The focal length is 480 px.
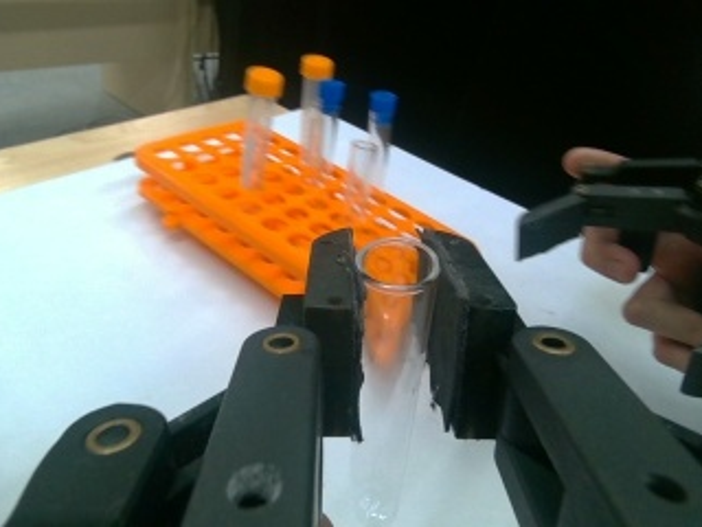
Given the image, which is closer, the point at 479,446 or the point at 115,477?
the point at 115,477

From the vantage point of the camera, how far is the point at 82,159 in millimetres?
444

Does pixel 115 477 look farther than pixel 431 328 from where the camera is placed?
No

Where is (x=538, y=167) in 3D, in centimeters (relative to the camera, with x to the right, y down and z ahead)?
(41.7, -21.2, 106.6)

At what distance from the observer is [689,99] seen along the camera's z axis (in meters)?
0.865

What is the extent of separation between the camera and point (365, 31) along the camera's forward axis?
1.211 m

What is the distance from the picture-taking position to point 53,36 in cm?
137.3

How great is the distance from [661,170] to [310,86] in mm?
228

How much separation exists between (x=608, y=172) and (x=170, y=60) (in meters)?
1.772

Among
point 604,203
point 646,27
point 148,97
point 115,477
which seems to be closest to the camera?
point 115,477

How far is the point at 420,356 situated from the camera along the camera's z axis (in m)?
0.097

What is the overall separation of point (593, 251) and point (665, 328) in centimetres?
5.1

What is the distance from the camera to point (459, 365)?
8.1cm

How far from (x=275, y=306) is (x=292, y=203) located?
7.3cm

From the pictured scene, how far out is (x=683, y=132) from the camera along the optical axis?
888 millimetres

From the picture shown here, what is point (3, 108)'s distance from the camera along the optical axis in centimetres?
179.9

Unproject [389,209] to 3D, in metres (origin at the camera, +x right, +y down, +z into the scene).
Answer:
(0.029, -0.040, 0.360)

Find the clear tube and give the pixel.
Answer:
(391, 363)
